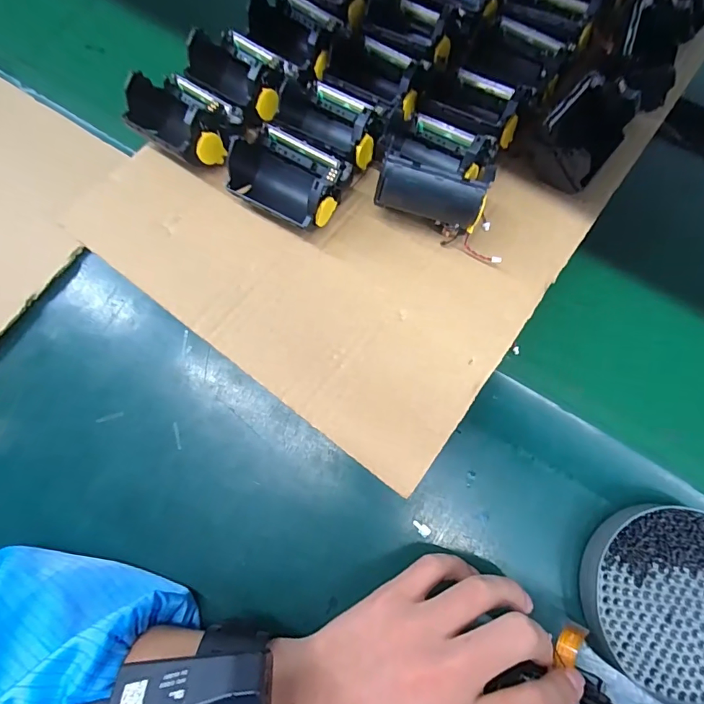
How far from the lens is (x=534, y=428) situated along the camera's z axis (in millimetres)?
298

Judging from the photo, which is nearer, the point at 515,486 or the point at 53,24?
the point at 515,486

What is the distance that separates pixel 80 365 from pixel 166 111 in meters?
0.197

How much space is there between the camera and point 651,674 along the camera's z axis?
9.87 inches

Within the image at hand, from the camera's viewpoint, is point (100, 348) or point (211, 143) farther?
point (100, 348)

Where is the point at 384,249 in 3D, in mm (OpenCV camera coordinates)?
(23, -71, 284)

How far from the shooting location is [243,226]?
285mm

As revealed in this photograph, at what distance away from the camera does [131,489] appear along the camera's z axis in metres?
0.288

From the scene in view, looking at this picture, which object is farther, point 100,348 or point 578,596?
point 100,348

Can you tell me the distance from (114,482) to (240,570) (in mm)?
108

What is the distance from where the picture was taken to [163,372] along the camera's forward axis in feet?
1.020

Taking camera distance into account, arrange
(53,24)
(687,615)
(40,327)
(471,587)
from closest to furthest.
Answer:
(471,587) < (687,615) < (40,327) < (53,24)

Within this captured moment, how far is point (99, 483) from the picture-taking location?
29.0 centimetres

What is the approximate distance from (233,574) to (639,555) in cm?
26.6

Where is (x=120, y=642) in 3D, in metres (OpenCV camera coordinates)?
(-0.123, 0.154, 0.219)

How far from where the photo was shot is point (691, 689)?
0.815 ft

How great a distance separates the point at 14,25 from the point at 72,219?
0.270 metres

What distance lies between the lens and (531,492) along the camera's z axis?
29.1cm

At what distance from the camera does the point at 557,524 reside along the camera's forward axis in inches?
11.19

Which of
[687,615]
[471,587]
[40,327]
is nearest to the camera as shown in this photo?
[471,587]

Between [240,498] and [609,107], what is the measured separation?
0.376 m

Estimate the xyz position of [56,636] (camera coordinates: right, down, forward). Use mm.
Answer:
(-157, 151, 219)

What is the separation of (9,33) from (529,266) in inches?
20.13
